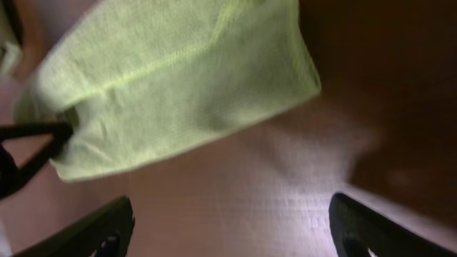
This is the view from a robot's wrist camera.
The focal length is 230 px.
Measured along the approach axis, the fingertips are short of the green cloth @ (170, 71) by 0.071 m.
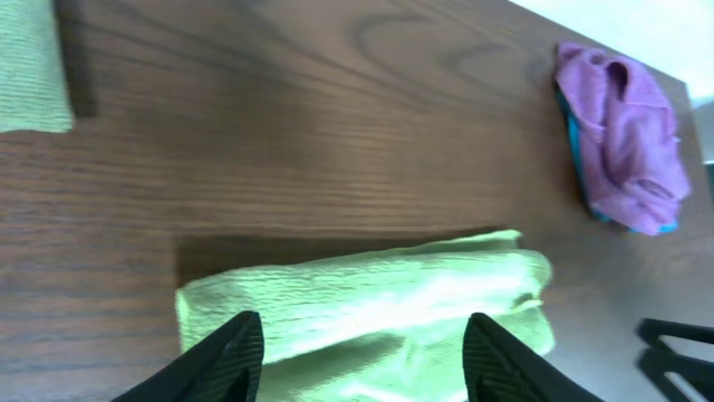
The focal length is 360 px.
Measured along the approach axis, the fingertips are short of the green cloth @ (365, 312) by 0.092 m.
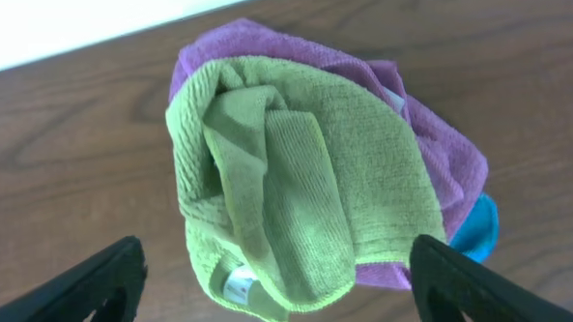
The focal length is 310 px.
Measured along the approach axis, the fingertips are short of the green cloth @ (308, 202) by 0.073 m.
